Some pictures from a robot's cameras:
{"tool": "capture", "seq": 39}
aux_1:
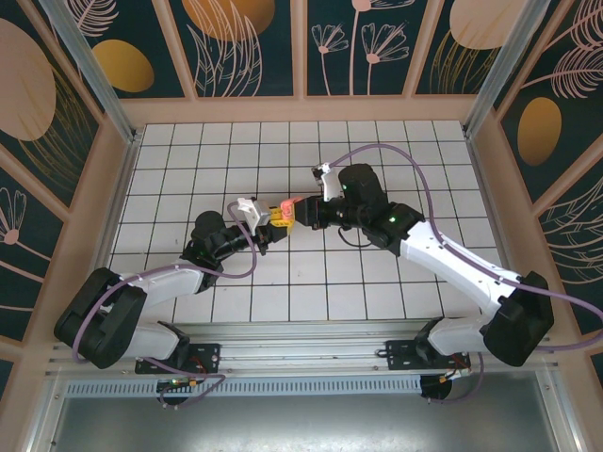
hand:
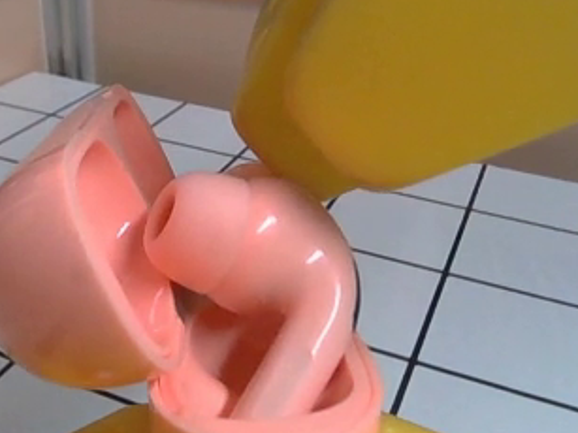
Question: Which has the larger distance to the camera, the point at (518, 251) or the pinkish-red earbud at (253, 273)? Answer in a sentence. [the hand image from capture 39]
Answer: It would be the point at (518, 251).

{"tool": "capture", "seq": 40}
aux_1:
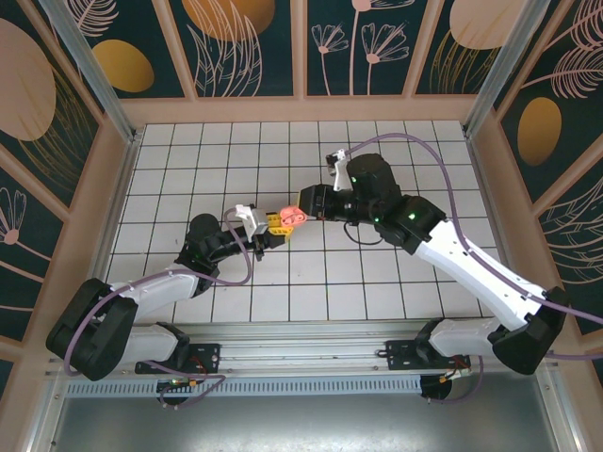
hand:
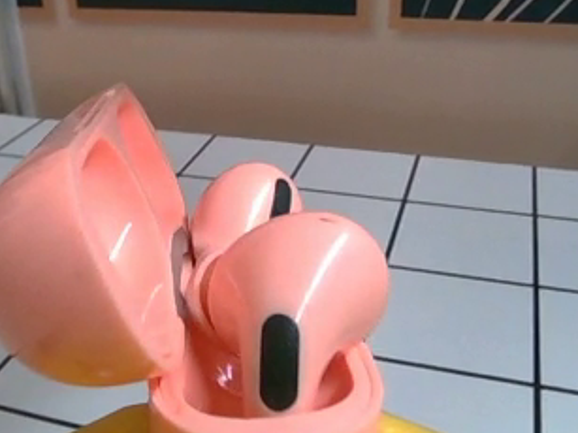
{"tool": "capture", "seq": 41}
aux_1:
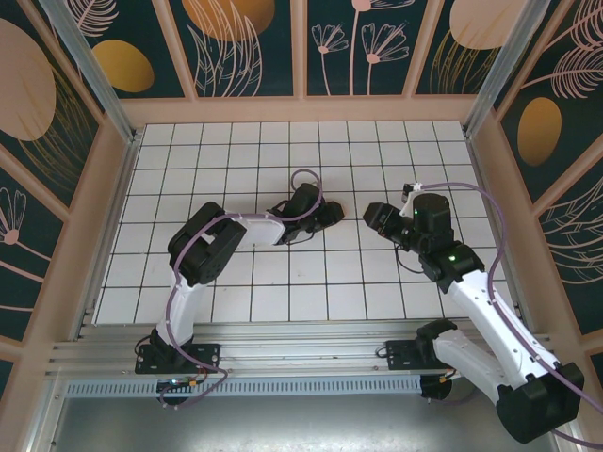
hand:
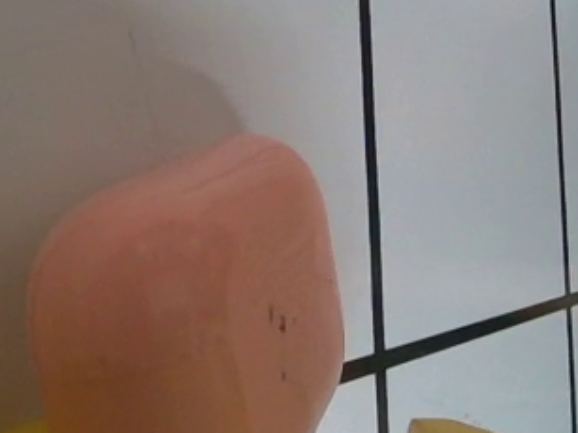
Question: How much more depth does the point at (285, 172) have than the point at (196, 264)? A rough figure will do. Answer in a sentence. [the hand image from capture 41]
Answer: I'd say 26 mm.

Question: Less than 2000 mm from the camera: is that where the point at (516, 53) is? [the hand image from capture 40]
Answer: Yep

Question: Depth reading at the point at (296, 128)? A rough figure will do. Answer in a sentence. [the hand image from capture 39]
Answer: The camera is 79 mm from the point at (296, 128).

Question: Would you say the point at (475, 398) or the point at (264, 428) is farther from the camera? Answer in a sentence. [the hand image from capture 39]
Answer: The point at (475, 398) is farther.

